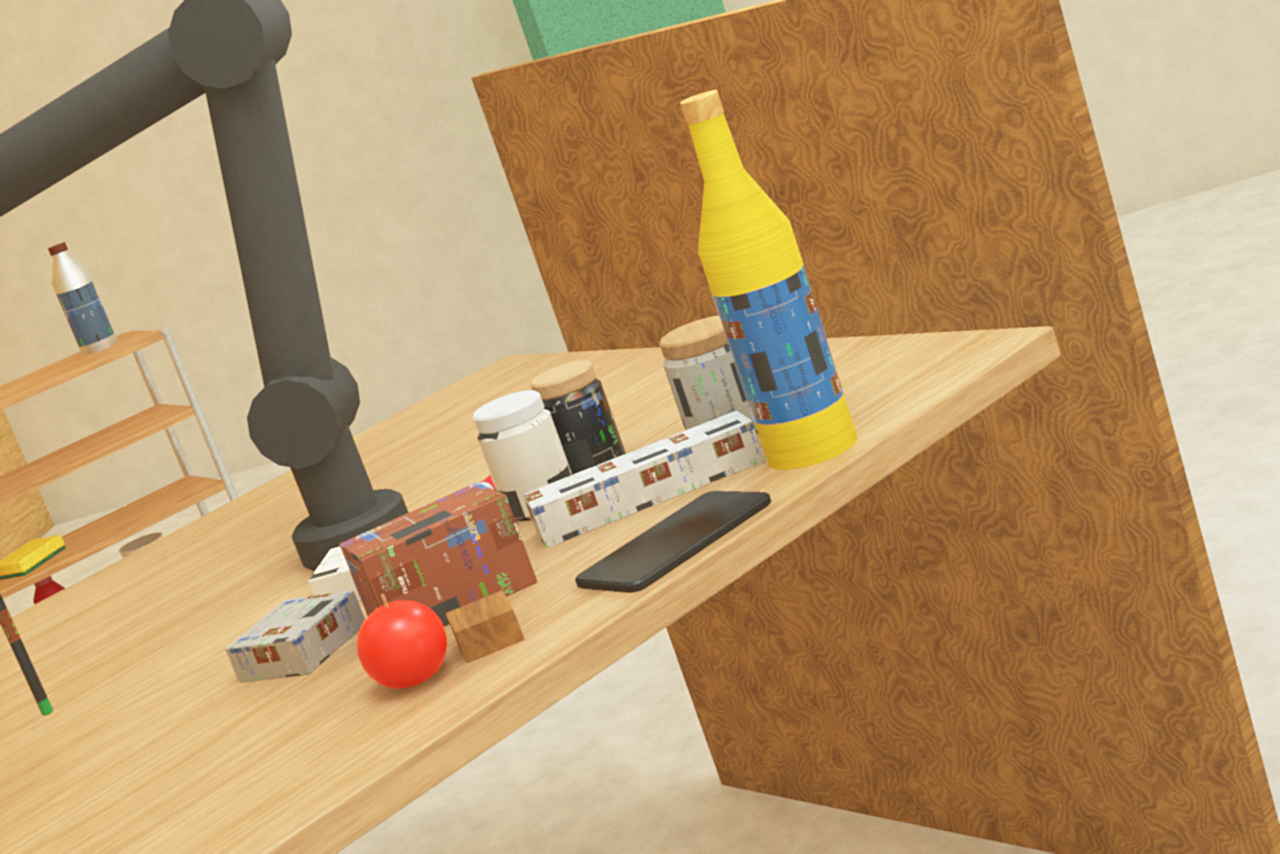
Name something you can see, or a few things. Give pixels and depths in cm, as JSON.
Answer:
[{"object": "jar", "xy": [580, 414], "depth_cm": 166.8}]

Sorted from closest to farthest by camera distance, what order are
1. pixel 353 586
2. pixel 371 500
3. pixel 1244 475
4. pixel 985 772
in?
pixel 353 586 < pixel 371 500 < pixel 985 772 < pixel 1244 475

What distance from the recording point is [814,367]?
4.963 ft

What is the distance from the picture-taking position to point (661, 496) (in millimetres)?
1562

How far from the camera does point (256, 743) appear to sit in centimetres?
135.3

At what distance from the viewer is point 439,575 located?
4.745 ft

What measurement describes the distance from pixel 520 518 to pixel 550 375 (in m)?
0.137

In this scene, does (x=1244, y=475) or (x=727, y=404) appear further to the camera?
(x=1244, y=475)

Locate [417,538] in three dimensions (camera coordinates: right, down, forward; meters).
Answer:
(-0.166, 0.083, 1.436)

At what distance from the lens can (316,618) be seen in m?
1.473

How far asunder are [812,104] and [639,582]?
0.689 meters

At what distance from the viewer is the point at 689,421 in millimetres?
1655

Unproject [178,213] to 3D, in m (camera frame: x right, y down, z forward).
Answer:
(-1.191, -0.551, 4.955)

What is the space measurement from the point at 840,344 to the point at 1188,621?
42.4cm

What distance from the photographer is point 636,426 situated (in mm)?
1806

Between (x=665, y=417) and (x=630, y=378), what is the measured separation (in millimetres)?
191

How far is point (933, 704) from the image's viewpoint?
214.9cm

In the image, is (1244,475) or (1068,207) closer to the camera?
(1068,207)
